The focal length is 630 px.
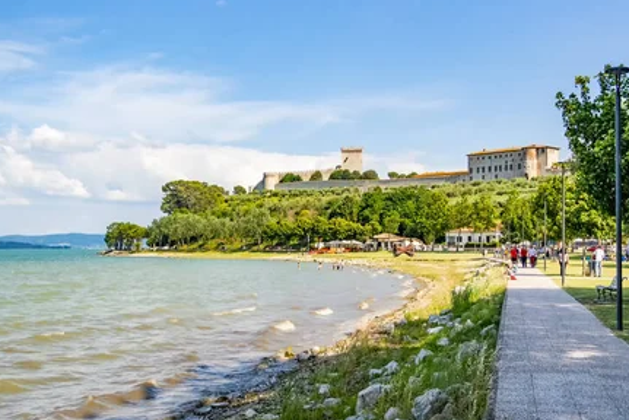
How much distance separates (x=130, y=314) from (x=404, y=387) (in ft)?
65.8

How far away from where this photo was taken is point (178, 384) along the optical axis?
14.3 m

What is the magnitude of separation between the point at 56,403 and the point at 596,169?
1524 cm

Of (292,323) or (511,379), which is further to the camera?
(292,323)

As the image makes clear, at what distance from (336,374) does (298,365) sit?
272cm

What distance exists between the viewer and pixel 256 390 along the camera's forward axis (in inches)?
523

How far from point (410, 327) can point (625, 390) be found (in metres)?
11.2

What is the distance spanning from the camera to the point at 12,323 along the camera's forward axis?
24.7 m

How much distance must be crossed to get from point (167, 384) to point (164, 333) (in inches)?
315

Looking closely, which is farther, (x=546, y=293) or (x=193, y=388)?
(x=546, y=293)

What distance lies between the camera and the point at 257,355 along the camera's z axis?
1791 cm

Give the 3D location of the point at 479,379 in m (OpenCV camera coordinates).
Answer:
(2.18, 2.24, 8.25)

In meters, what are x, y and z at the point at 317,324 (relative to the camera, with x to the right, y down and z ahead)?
(0.12, 4.42, 24.40)

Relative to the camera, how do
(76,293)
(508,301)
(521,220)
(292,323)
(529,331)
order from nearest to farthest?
1. (529,331)
2. (508,301)
3. (292,323)
4. (76,293)
5. (521,220)

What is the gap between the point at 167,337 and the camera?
21.0m

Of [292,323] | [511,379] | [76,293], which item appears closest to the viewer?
[511,379]

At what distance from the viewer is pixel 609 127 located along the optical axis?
60.6 ft

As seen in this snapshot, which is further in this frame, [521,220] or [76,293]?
[521,220]

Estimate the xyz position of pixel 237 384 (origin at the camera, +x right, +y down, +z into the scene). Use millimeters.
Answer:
(-1714, 3886, 14183)

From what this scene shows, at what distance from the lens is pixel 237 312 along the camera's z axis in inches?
1101

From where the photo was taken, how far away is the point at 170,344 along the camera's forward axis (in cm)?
1959

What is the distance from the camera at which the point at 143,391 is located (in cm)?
1351

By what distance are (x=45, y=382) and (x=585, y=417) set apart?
12.0 m
